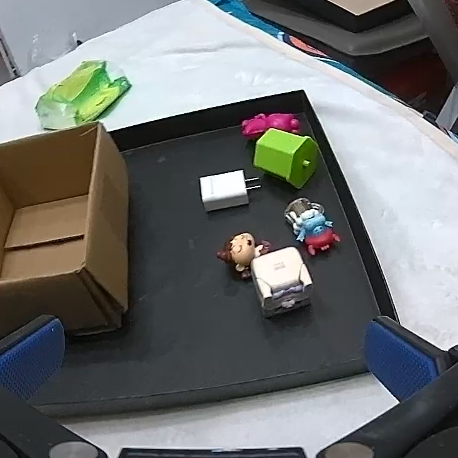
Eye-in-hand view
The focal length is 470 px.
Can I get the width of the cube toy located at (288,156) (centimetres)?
4.5
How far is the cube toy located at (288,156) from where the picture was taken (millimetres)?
448
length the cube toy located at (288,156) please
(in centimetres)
6.6
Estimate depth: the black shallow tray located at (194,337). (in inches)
15.1
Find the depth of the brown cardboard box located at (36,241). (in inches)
18.8
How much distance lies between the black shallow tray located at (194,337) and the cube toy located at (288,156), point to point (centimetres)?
19.3
